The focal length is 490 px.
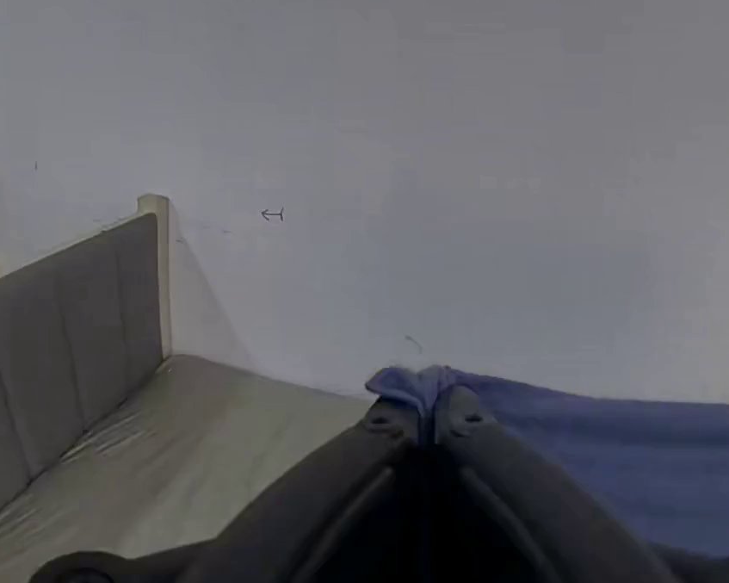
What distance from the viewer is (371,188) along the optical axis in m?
0.93

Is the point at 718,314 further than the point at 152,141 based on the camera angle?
No

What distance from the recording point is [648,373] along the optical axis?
95.7 centimetres

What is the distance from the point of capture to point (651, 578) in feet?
0.16

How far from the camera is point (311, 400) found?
1.10m

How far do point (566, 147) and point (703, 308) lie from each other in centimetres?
46.9

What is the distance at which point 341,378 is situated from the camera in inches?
44.38

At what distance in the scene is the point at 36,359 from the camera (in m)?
0.72

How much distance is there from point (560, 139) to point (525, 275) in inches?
10.86

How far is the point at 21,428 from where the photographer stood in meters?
0.70

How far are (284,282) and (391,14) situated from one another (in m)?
0.60

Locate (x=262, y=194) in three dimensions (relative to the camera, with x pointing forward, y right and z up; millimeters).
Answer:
(994, -215, 196)

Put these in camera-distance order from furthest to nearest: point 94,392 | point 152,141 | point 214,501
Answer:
point 152,141
point 94,392
point 214,501

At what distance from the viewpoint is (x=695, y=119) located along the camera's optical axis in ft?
2.40

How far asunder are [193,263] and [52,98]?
0.58 meters

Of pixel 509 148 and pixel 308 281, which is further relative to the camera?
pixel 308 281

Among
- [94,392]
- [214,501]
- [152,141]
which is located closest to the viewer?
[214,501]

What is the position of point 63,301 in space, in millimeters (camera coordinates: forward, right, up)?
(775, -531, -41)

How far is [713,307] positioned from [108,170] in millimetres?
1412

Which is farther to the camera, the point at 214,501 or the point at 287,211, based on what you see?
the point at 287,211

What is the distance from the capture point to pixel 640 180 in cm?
80.4

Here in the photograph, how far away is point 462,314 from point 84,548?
0.82 m

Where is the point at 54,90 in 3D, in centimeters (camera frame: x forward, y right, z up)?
(103.1, -81.3, 46.3)
